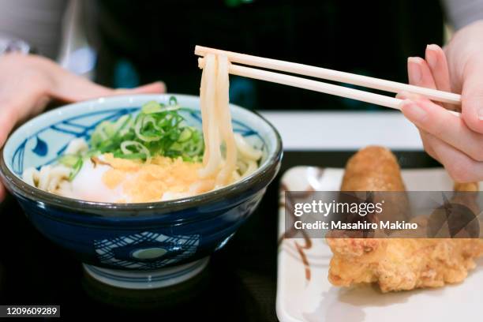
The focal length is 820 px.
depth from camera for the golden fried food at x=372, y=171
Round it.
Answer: Roughly 58 centimetres.
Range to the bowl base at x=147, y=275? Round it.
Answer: Roughly 50 centimetres.
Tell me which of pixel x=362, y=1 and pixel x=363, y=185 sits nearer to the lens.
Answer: Pixel x=363, y=185.
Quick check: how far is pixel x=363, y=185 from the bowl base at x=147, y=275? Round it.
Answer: Roughly 17 centimetres.
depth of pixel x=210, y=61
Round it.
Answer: Roughly 50 centimetres.
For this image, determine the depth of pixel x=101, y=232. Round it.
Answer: Roughly 46 centimetres.
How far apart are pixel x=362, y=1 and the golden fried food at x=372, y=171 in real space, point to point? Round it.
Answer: Roughly 26 centimetres.
